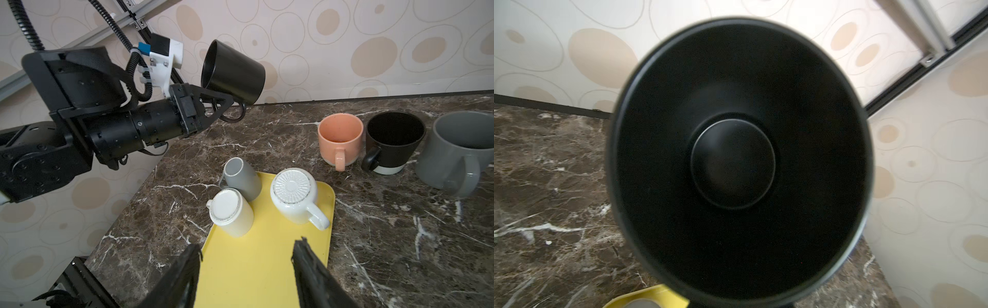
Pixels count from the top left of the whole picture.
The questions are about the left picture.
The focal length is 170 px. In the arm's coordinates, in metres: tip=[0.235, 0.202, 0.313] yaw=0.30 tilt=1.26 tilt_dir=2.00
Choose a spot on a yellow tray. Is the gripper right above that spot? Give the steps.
Yellow tray: pixel (256, 266)
Going straight down, the gripper lands at: (312, 304)
Error right in the image ≈ -0.096 m
Error up in the image ≈ 0.061 m
Image right, in the arm's axes = (cos(yaw), sin(yaw)) = (cos(0.30), sin(0.30)) = (0.955, 0.296)
Image up, in the arm's axes = (-sin(yaw), cos(yaw)) = (-0.296, 0.955)
Move = error right * image right + error up * image up = -0.096 * (0.955, 0.296) + 0.061 * (-0.296, 0.955) = (-0.110, 0.030) m
Goal = tip + move = (0.235, 0.202) + (-0.110, 0.030) = (0.125, 0.232) m
Distance to move = sqrt((-0.110)^2 + 0.030^2) = 0.114 m
Lined up (within 0.02 m)? 0.114 >= 0.02, so no
